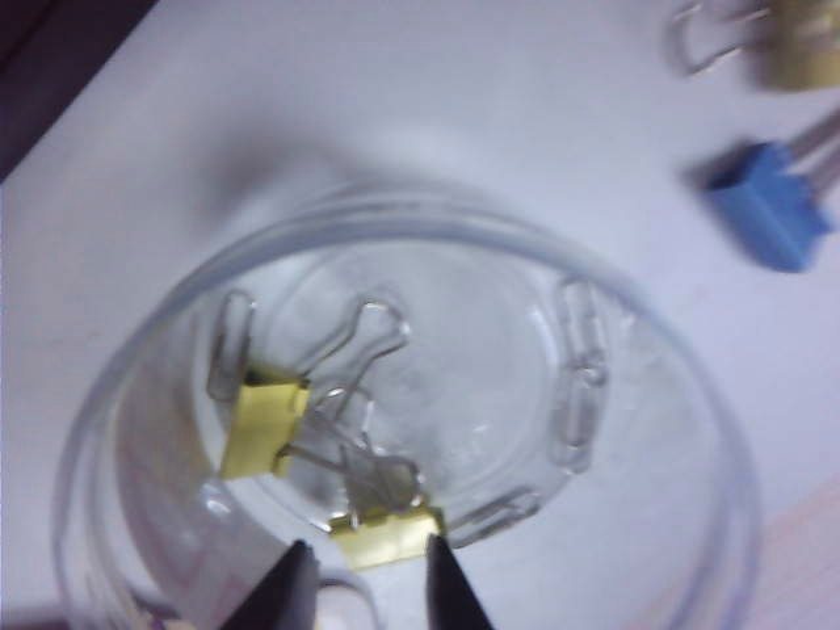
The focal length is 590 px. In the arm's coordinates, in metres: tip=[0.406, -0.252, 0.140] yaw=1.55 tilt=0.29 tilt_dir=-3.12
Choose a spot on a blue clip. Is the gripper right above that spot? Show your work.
Blue clip: at (768, 206)
Spot straight below the gripper: (397, 422)
Offset right in the image: about 0.079 m
Offset up in the image: about 0.055 m
Image right, in the arm's axes = (cos(yaw), sin(yaw)) = (cos(1.55), sin(1.55)) = (0.021, 1.000)
Image up, in the arm's axes = (-sin(yaw), cos(yaw)) = (-1.000, 0.021)
Move = offset right * image right + offset up * image up = 0.079 * (0.021, 1.000) + 0.055 * (-1.000, 0.021) = (-0.053, 0.080) m
Goal = tip + move = (0.406, -0.252) + (-0.053, 0.080) = (0.353, -0.172) m
Length of the move = sqrt((-0.053)^2 + 0.080^2) = 0.096 m
Lined up (within 0.02 m)? 0.096 >= 0.02, so no
